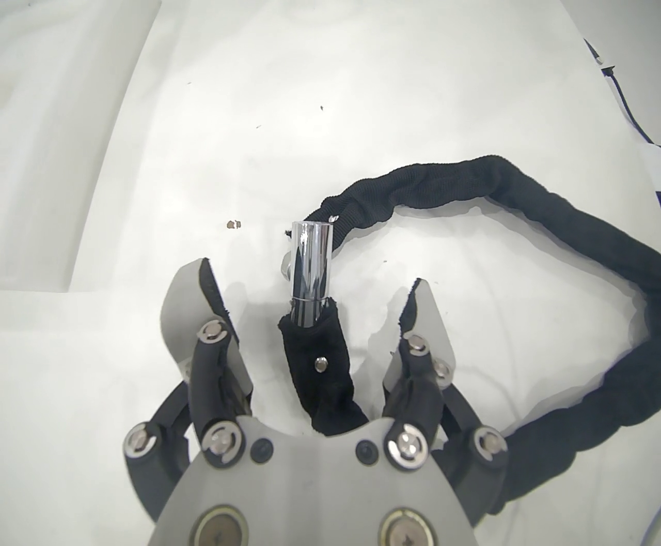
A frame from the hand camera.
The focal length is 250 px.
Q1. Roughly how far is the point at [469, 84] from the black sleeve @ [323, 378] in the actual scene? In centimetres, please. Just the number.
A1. 22.5

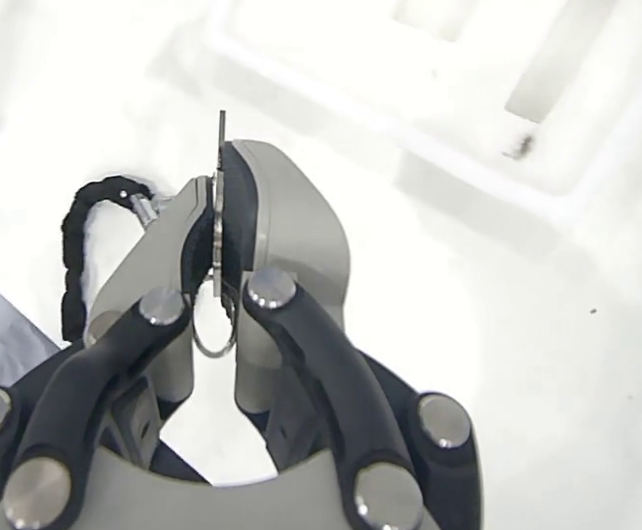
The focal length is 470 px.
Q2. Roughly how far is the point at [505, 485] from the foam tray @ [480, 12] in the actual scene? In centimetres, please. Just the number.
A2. 35.4

